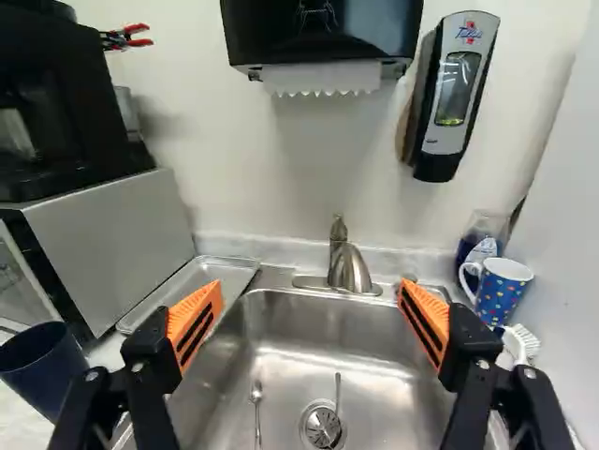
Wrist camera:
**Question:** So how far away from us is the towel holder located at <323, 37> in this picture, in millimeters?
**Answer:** About 322 mm.

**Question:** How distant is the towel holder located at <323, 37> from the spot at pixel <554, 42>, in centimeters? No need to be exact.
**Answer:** Roughly 48 cm.

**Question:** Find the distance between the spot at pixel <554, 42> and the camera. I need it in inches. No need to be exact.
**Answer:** The depth is 16 in.

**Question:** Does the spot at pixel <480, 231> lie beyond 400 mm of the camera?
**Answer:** yes

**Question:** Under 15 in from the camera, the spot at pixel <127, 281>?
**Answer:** no

